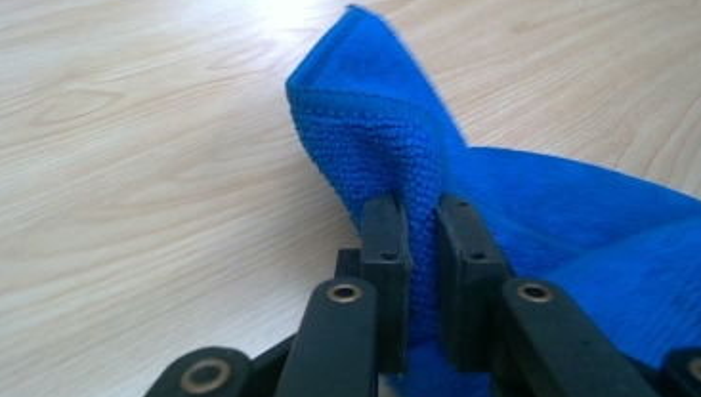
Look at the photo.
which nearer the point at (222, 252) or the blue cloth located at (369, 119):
The blue cloth located at (369, 119)
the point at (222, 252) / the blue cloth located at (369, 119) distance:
7.6 cm
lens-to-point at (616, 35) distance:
26.0 cm
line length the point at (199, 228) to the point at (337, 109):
7.5 cm
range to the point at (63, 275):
13.5 cm
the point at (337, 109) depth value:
10.3 cm
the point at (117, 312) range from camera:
13.0 cm
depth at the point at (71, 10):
20.2 cm
